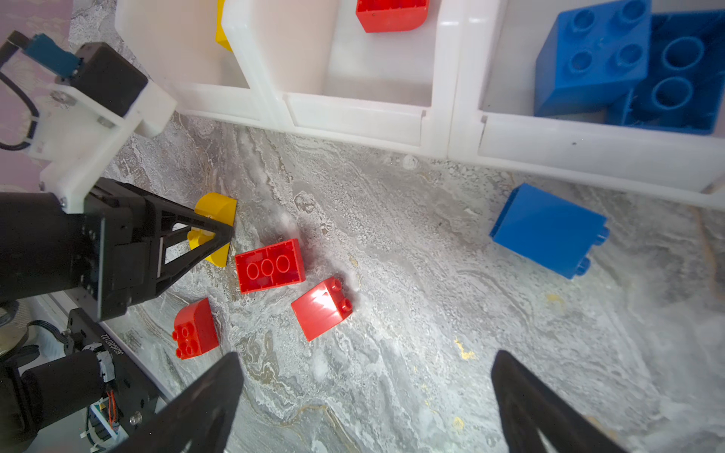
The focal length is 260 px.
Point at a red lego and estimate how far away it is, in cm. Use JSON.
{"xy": [270, 266], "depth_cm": 21.0}
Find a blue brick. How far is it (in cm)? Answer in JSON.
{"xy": [663, 112], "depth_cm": 11.5}
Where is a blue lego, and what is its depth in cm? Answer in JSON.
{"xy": [547, 228], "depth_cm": 12.6}
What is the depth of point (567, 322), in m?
0.15
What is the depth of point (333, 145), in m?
0.21
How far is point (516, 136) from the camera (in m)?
0.12
